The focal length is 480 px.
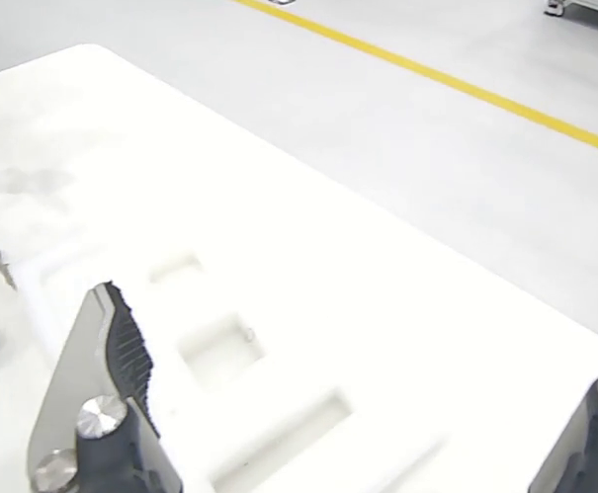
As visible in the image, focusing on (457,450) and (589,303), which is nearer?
(457,450)

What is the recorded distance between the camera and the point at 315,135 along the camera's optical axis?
5.622 ft

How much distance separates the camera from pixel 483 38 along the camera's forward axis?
92.52 inches

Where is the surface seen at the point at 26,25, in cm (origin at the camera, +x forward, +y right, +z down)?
(236.3, -126.1, -102.0)

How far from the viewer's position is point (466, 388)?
0.35 m

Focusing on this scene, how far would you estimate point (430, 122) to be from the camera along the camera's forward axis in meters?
1.79

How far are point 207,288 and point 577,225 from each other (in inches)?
53.99

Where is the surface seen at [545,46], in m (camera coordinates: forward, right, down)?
(2.307, 1.273, -1.062)

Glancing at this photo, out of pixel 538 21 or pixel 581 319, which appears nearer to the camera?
pixel 581 319

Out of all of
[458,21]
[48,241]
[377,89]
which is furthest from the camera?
[458,21]

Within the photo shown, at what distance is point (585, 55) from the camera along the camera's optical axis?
2.26 metres

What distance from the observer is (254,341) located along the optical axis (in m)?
0.36

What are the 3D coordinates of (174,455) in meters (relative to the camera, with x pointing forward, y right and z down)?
(0.303, -0.078, 0.130)

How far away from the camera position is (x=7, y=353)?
15.78 inches

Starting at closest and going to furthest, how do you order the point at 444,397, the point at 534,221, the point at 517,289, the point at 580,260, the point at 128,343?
the point at 128,343, the point at 444,397, the point at 517,289, the point at 580,260, the point at 534,221

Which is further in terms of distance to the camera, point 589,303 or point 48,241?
point 589,303

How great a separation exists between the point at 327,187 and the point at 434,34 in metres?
2.22

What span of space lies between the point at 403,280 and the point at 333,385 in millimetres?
136

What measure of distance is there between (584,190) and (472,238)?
0.53 meters

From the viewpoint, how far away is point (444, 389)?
0.35m

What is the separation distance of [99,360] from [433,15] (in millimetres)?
2860

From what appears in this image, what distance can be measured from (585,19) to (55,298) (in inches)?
128.43

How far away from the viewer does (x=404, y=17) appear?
8.197 ft
